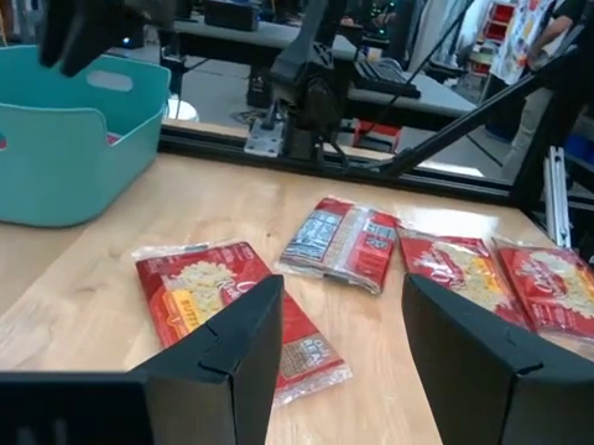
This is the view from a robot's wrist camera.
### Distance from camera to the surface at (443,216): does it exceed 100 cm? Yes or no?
no

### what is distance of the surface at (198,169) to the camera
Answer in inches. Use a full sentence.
The surface at (198,169) has a depth from the camera of 22.1 in.

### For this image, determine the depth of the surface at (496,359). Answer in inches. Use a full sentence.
In camera coordinates, the surface at (496,359) has a depth of 2.4 in.

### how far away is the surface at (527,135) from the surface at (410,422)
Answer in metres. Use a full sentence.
The actual distance between the surface at (410,422) and the surface at (527,135) is close to 0.510 m.

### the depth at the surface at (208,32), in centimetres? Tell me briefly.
The depth of the surface at (208,32) is 86.8 cm.

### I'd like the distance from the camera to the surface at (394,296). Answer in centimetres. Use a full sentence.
In camera coordinates, the surface at (394,296) has a depth of 37.5 cm.

